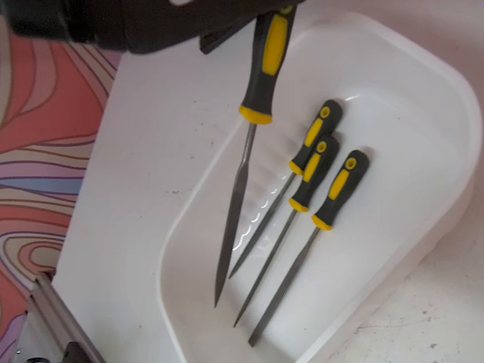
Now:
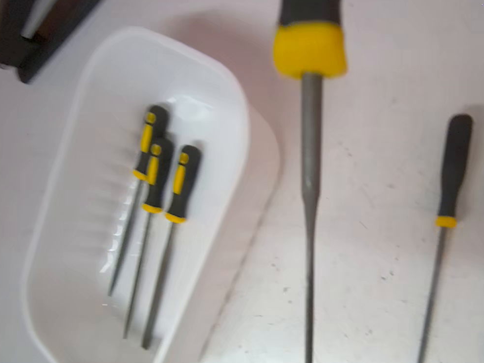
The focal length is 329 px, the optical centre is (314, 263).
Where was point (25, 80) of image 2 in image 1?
[206, 50]
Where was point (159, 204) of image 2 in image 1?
[306, 204]
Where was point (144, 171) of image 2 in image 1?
[302, 165]
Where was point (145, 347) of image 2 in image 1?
[252, 344]
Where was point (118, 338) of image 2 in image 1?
[228, 324]
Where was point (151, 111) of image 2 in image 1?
[327, 105]
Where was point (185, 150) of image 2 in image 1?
[354, 155]
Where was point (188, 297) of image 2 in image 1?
[339, 327]
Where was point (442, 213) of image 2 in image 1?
out of view
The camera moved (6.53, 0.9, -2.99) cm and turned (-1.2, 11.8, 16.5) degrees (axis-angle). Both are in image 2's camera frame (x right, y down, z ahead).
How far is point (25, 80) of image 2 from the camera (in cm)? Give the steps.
Match in image 1: (206, 50)
Lens distortion: small, but non-square pixels can throw off triangulation
Depth by eye ≈ 38.5 cm
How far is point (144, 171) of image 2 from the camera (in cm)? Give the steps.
Match in image 1: (302, 165)
Lens distortion: small, but non-square pixels can throw off triangulation
Depth by eye ≈ 29.9 cm
